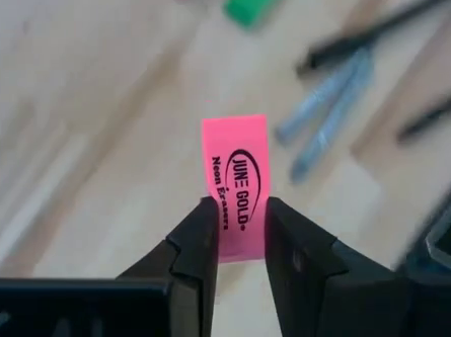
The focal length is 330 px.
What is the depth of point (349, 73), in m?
0.205
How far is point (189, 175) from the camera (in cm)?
19.3
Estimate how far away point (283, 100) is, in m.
0.200
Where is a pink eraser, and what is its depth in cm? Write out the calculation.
Pixel: (235, 190)
Edges: (233, 116), (243, 261)
Size in pixels = sqrt((243 - 233)**2 + (261 - 116)**2) = 145 px
Actual size ~ 4.5 cm
Depth = focal length * actual size / size in pixels = 330 * 4.5 / 145 = 10.2 cm
